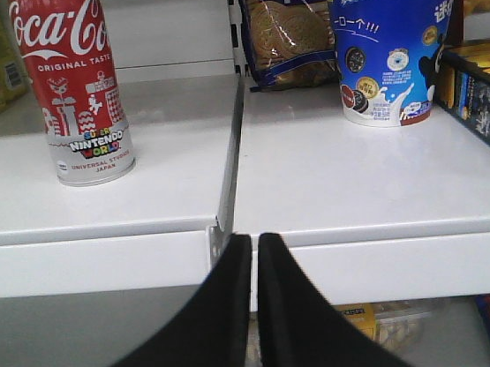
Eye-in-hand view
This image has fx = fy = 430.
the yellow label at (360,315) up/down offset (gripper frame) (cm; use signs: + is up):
-23.3
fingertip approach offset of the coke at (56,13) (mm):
156
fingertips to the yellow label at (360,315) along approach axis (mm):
247
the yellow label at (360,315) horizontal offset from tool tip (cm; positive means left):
-11.1
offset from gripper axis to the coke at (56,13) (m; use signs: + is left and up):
(+0.107, +0.058)
